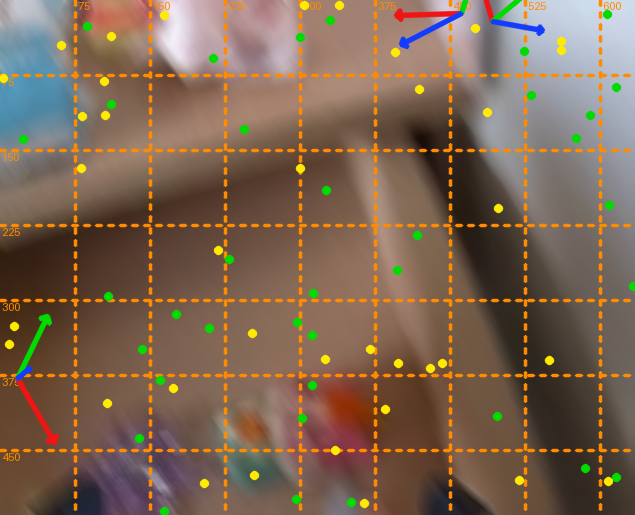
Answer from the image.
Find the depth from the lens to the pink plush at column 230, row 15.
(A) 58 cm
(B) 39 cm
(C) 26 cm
C
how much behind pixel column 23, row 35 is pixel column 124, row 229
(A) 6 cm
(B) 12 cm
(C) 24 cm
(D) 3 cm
B
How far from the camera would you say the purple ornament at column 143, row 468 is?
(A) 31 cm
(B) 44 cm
A
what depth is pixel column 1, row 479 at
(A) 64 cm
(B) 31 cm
B
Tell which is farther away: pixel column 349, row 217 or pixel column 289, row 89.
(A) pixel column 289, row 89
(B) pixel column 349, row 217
B
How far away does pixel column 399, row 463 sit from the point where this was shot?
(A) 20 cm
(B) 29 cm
B
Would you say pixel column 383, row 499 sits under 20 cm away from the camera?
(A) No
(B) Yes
A
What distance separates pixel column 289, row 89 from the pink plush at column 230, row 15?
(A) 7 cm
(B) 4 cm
B
